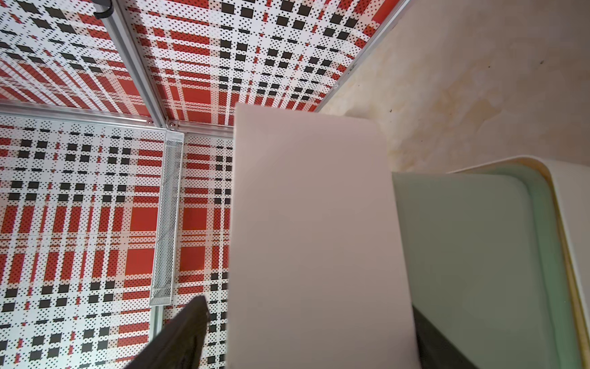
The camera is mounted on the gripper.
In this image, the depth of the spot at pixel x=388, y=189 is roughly 3.4 in.
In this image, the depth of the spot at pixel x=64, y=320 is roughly 22.7 in.
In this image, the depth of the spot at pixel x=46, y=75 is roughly 20.3 in.
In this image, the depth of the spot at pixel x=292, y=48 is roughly 19.8 in.
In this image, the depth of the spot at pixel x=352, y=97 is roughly 19.6 in.
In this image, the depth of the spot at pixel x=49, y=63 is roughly 19.0 in.
